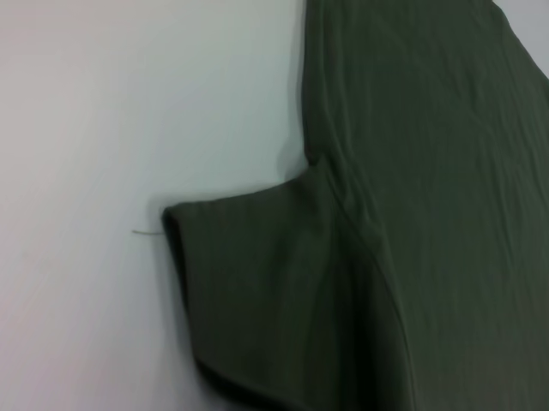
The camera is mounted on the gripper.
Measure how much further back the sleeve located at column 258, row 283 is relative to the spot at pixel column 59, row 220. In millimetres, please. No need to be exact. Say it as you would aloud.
fifty-three millimetres
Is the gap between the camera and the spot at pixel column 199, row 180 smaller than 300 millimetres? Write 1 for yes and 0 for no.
1
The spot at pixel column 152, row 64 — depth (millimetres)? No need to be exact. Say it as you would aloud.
two hundred eleven millimetres
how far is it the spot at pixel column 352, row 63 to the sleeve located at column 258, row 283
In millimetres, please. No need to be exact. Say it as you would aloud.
one hundred eighty millimetres
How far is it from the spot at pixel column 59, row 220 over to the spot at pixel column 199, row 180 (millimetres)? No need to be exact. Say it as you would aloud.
sixty-two millimetres
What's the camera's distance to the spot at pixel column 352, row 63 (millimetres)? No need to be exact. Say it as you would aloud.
three hundred thirty-three millimetres
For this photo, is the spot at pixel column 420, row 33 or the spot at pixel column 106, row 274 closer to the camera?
the spot at pixel column 106, row 274
